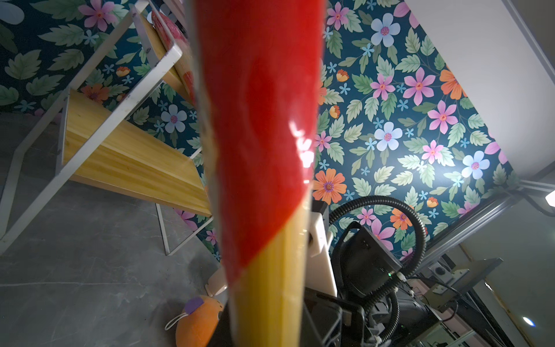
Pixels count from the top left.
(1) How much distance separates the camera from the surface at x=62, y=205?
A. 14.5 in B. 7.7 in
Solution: A.
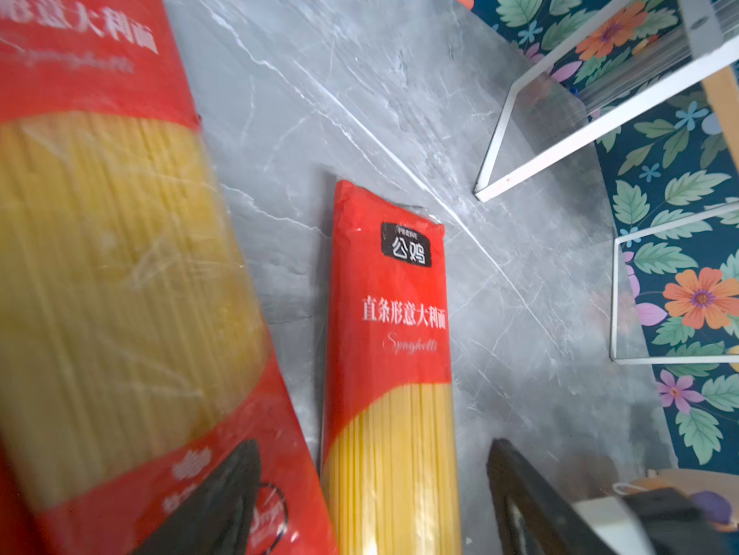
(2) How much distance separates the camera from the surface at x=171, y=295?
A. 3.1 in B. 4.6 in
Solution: B.
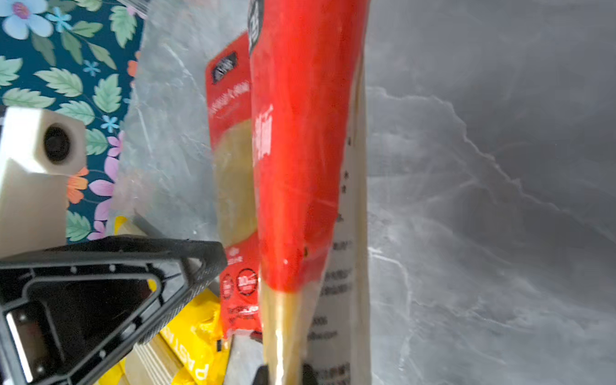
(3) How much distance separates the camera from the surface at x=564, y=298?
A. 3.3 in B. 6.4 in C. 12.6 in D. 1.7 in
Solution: B.
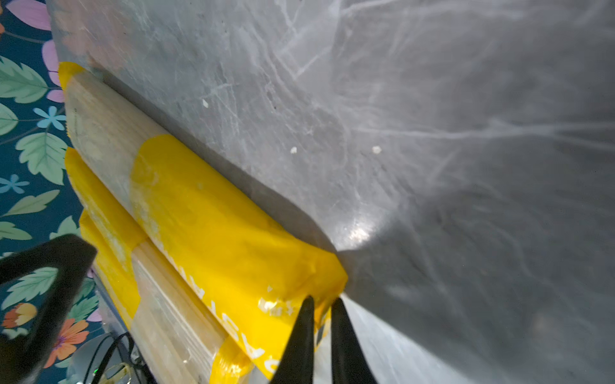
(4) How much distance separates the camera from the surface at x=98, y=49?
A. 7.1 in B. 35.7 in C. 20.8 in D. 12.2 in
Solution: A.
